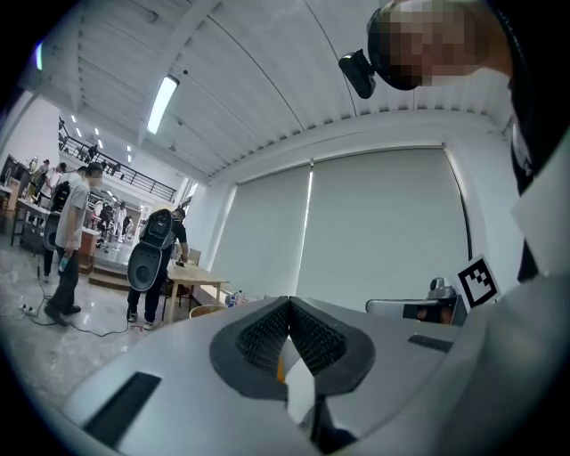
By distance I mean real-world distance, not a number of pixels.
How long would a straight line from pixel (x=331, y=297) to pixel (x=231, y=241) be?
1.83m

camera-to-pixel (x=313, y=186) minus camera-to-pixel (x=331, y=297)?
About 0.51m further away.

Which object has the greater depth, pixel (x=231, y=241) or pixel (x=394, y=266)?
Pixel (x=231, y=241), by depth.

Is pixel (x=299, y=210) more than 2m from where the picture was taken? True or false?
false

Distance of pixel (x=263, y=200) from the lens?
Somewhere near 2.14m.

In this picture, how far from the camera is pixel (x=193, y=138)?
1.92m or so.

